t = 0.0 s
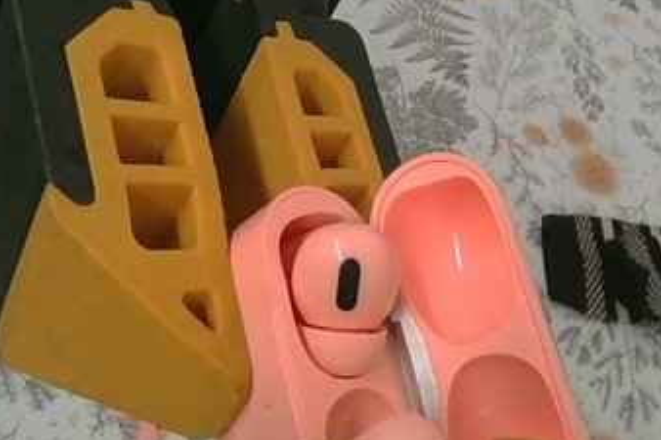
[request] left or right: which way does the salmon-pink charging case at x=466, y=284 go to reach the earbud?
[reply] left
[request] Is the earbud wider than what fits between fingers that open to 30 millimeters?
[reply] no
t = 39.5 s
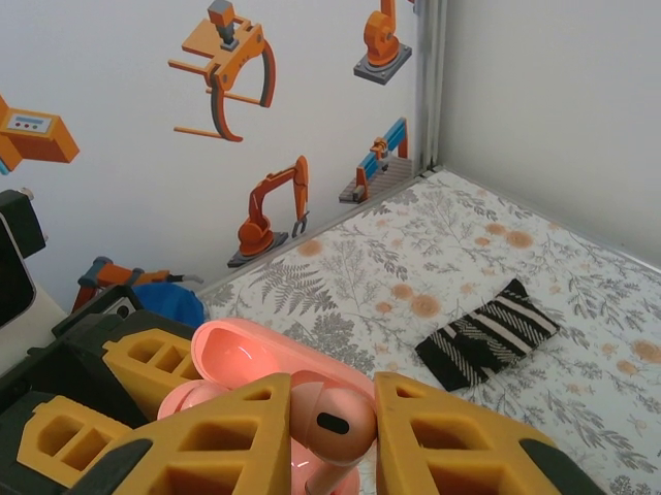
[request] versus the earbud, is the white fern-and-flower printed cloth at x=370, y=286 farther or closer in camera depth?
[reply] farther
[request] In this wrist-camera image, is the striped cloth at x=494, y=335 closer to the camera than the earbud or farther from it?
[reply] farther
